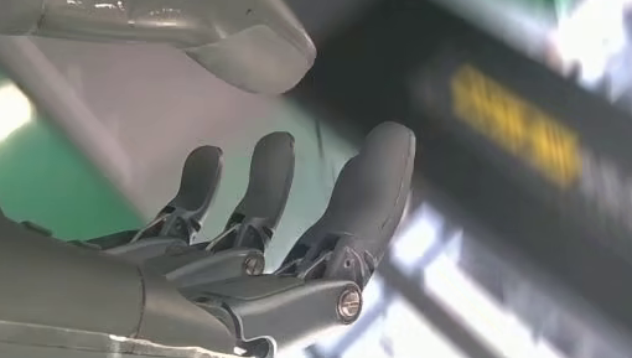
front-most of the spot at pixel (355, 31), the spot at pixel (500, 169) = spot at pixel (500, 169)
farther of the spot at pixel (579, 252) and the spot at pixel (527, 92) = spot at pixel (527, 92)
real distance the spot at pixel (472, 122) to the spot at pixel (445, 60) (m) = 0.056
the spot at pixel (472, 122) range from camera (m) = 0.375
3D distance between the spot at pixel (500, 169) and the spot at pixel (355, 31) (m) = 0.158
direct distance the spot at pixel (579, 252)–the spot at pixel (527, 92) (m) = 0.115
